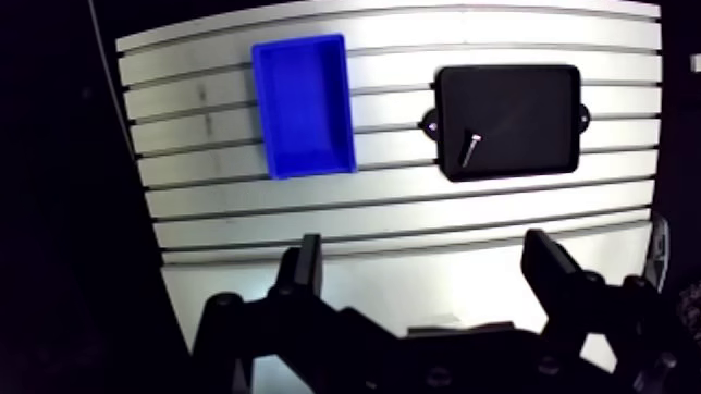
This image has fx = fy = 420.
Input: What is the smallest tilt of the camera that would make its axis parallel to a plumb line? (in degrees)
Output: 19 deg.
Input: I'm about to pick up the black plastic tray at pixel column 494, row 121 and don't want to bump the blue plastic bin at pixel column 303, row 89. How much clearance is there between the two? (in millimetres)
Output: 107 millimetres.
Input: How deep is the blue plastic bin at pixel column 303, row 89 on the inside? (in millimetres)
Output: 70 millimetres.
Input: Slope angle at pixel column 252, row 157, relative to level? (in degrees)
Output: 0 deg.
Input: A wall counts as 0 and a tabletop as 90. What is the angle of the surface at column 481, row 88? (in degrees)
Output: 88 deg.
